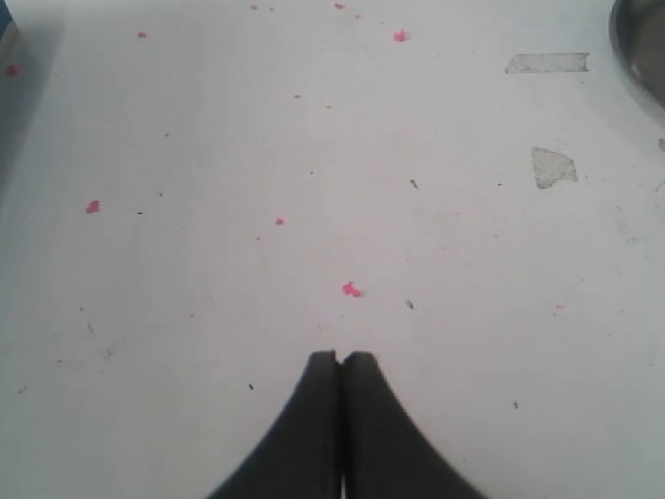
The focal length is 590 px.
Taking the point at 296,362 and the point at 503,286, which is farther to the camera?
the point at 503,286

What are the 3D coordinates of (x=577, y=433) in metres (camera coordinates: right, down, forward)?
(0.087, 0.066, 0.214)

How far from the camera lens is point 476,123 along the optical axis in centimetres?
32.7

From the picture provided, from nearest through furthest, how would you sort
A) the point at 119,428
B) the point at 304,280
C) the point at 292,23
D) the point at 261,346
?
the point at 119,428 → the point at 261,346 → the point at 304,280 → the point at 292,23

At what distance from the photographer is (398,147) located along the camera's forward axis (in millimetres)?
316

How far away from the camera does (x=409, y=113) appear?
1.099ft

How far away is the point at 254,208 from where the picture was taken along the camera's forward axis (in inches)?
11.40

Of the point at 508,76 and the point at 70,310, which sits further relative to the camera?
the point at 508,76

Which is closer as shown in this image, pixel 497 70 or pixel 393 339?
pixel 393 339

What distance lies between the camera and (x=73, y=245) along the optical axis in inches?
10.91

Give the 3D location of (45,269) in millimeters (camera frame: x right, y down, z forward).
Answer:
(-129, 9, 268)

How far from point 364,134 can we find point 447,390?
0.509 ft

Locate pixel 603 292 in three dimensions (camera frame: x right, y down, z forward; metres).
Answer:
(0.115, 0.018, 0.253)

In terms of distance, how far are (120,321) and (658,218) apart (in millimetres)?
247

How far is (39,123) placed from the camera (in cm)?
33.9

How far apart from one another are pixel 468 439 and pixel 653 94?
0.765 ft

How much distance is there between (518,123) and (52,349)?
0.841 ft

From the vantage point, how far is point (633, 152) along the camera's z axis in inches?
12.16

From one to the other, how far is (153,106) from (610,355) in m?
0.271

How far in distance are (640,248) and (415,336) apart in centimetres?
11.4

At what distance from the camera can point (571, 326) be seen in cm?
24.2

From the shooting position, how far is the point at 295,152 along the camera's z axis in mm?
316

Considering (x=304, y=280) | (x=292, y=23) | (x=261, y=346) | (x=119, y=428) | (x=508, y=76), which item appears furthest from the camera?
(x=292, y=23)
